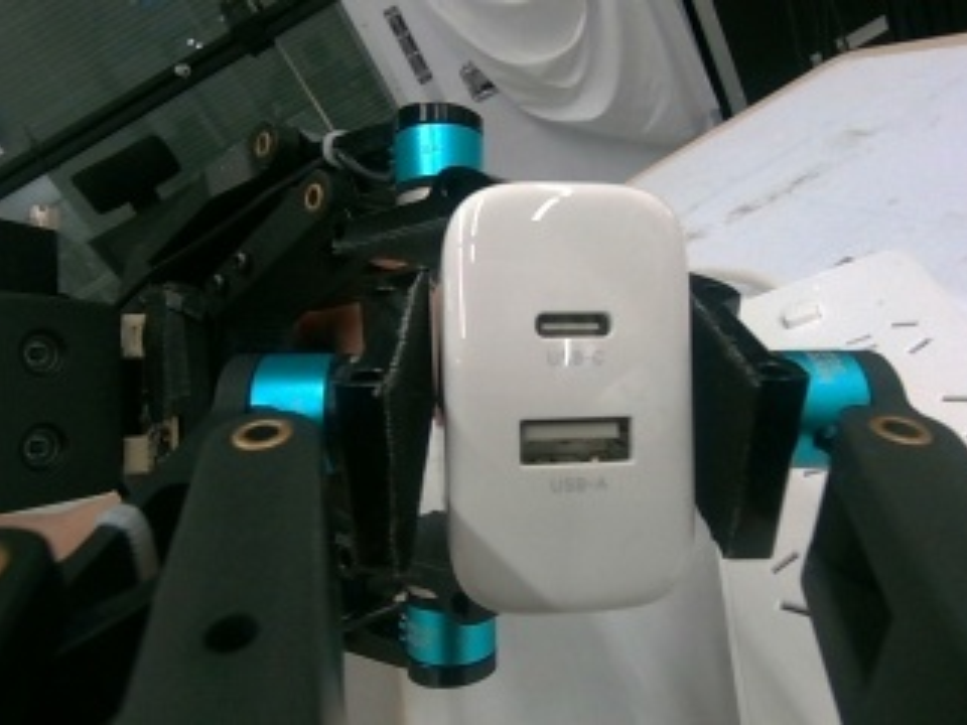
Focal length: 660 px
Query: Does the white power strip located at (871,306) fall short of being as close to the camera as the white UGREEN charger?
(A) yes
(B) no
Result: (A) yes
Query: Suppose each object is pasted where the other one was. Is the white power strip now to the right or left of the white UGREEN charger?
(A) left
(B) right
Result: (A) left
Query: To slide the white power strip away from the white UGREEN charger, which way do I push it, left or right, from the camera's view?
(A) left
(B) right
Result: (B) right
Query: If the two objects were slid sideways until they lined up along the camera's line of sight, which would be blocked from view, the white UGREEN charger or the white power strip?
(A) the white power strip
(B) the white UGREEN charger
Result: (A) the white power strip
